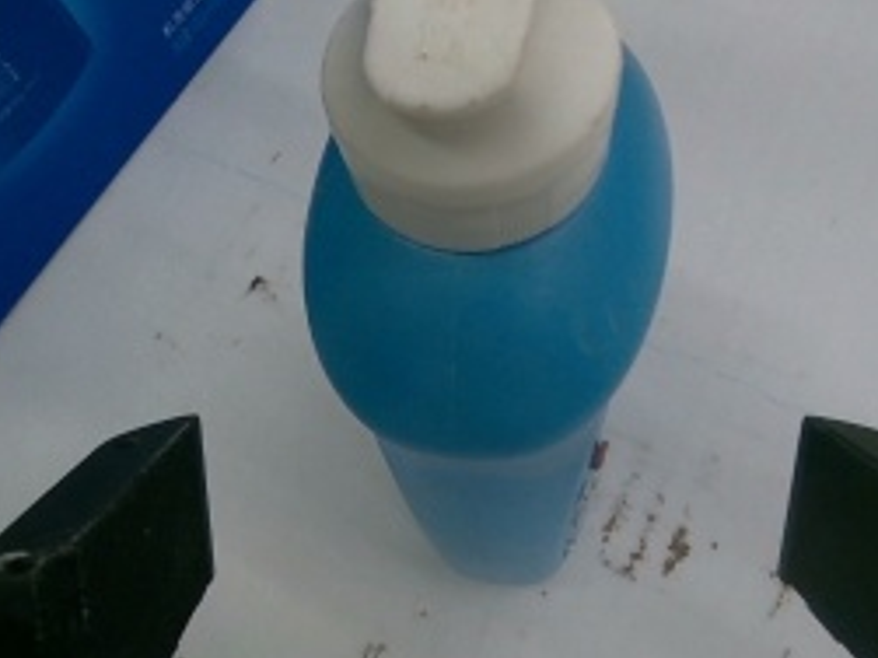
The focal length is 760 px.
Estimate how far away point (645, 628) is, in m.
0.24
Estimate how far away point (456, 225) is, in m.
0.09
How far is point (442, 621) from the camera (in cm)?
24.6
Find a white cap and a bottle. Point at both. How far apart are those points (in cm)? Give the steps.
White cap: at (470, 78), depth ≈ 7.0 cm
Bottle: at (491, 211), depth ≈ 8.4 cm
Gap in the image plane ≈ 0.9 cm
Depth gap = 8.4 − 7.0 = 1.4 cm
Distance = √(gap in the image plane² + depth gap²) = √(0.9² + 1.4²) = 1.7 cm
